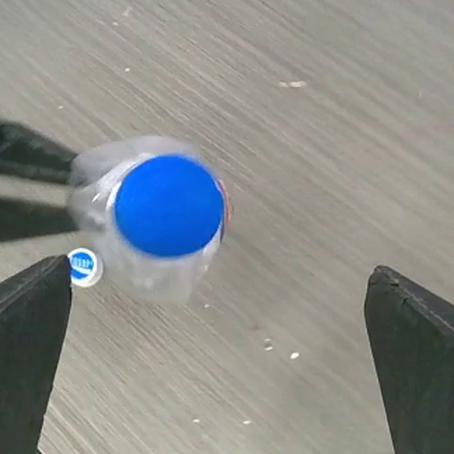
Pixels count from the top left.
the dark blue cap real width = 3.1 cm
